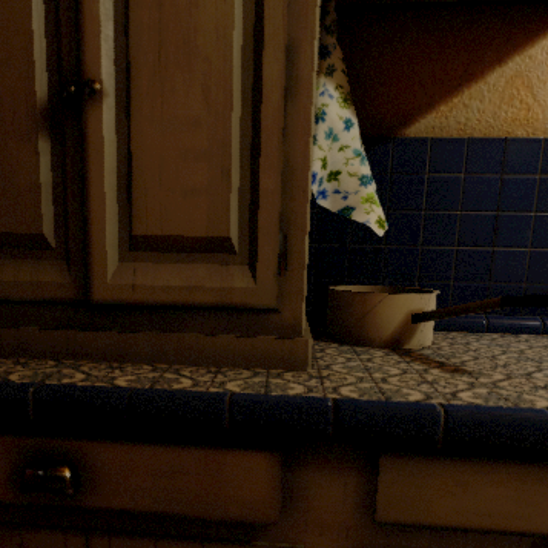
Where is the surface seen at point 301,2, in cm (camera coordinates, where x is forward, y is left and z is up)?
(75, -3, 37)

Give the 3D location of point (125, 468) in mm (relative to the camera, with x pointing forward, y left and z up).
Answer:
(601, 196, -257)

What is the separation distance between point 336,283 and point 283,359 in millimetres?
512

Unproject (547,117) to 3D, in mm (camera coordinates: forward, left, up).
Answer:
(1241, -617, 343)

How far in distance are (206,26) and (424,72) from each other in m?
0.68

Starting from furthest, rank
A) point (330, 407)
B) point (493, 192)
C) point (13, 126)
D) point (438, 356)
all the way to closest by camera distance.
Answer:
1. point (493, 192)
2. point (438, 356)
3. point (13, 126)
4. point (330, 407)

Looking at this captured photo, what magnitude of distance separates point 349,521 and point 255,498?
0.44 feet

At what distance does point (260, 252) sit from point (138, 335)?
231 mm

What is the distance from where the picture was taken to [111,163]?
0.75 metres

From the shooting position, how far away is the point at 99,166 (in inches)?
29.3

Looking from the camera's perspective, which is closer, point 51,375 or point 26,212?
point 51,375

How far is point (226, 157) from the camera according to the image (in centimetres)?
75

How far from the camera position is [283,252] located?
2.49 ft

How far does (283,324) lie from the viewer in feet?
2.52

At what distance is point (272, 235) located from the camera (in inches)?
29.7

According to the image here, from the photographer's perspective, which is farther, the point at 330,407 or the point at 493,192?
the point at 493,192

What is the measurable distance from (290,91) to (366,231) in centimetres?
54

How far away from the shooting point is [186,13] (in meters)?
0.74

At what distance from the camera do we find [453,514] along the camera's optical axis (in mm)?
610

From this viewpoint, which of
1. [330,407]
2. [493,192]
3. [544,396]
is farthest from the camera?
[493,192]

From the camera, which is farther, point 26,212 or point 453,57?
point 453,57

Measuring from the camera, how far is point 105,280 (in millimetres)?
750

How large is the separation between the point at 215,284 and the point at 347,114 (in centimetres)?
45
